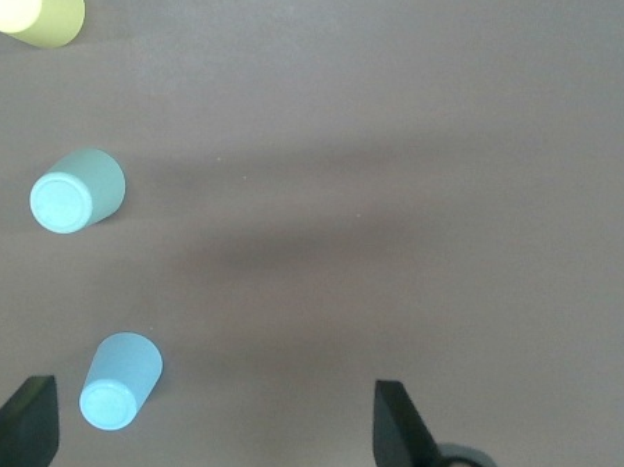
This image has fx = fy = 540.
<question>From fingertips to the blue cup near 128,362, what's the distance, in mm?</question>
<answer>425mm.</answer>
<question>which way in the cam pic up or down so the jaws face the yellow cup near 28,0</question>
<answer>Up.</answer>
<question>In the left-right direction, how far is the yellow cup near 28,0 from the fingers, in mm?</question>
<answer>Left: 172mm.</answer>
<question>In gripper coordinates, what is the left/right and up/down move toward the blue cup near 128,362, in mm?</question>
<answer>Left: 118mm and down: 156mm.</answer>
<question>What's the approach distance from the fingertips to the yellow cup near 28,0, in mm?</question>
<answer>296mm.</answer>
